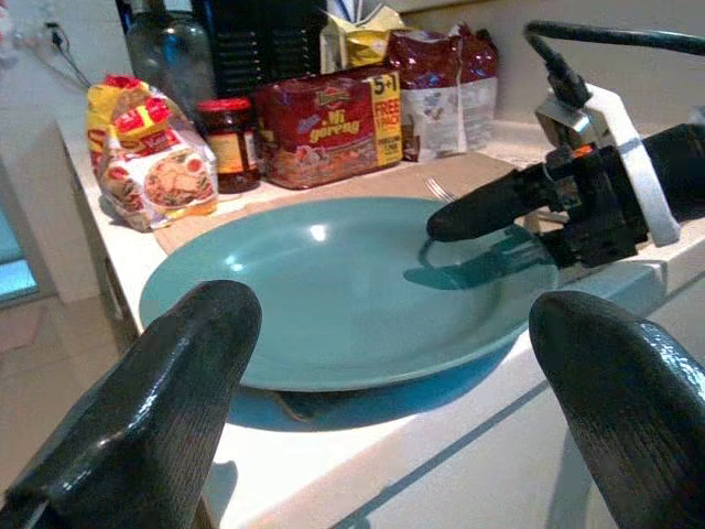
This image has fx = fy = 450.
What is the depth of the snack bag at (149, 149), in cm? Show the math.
True span ≈ 14.4 cm
Edges: (129, 77), (170, 221)
Span in pixels = √((170 − 129)² + (221 − 77)²) = 150 px
Distance = focal length × true span / span in pixels = 450 × 14.4 / 150 = 43.2 cm
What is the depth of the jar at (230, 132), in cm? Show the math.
True span ≈ 10.3 cm
Edges: (222, 99), (246, 190)
Span in pixels = √((246 − 222)² + (190 − 99)²) = 94 px
Distance = focal length × true span / span in pixels = 450 × 10.3 / 94 = 49.3 cm
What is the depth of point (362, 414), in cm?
19.9
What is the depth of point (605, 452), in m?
0.077
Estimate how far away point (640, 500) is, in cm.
6.8
